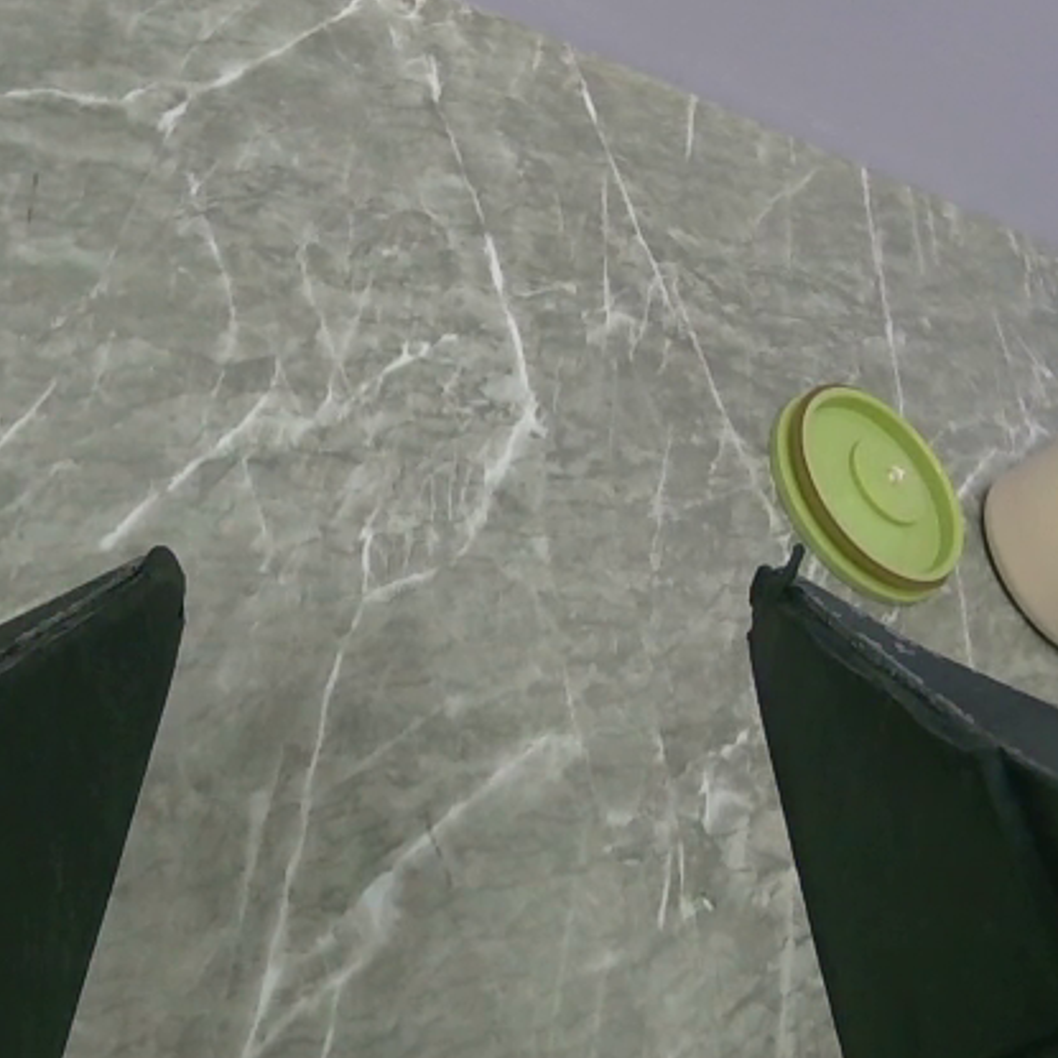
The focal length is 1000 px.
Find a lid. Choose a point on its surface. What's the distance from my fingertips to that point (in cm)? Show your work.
Where the fingertips would meet: pixel (461, 584), depth ≈ 14.9 cm
Lid: pixel (865, 490), depth ≈ 47.6 cm
Ahead = object depth - fingertip depth = 47.6 - 14.9 = 32.7 cm
Right of the fingertips ≈ 18.0 cm
Down from the fingertips ≈ -0.6 cm
Distance = sqrt(ahead^2 + right^2 + down^2) = sqrt(32.7^2 + 18.0^2 + (-0.6)^2) = 37.3 cm
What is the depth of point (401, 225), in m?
0.42
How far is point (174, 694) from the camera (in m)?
0.28
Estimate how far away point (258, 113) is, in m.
0.41
